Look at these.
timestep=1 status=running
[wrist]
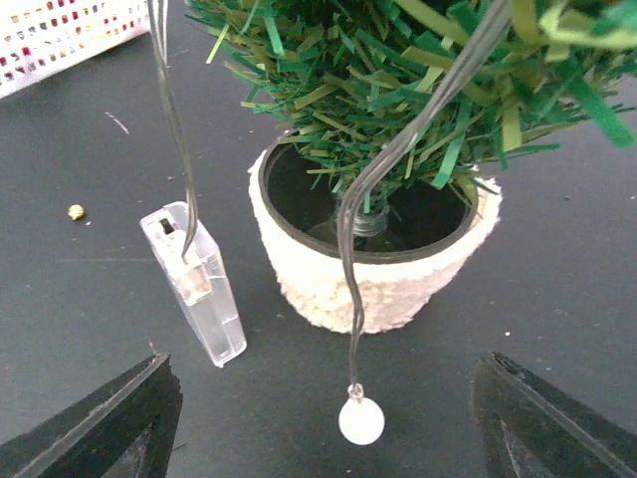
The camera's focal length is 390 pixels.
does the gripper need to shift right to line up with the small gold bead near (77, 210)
Nope.

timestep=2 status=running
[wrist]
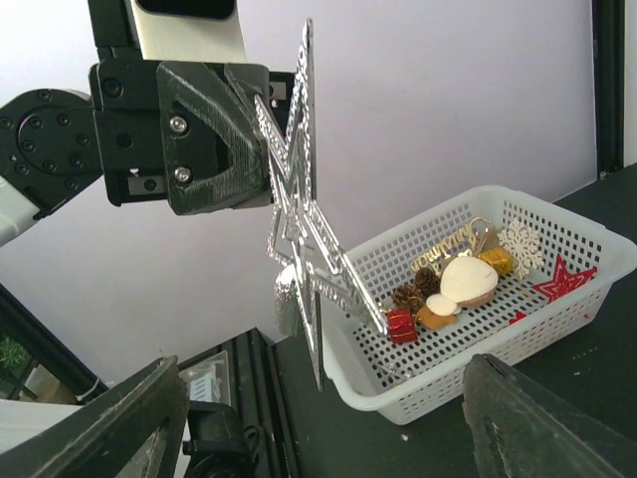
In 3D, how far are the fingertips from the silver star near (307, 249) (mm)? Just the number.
32

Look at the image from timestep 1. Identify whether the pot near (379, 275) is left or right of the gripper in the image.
right

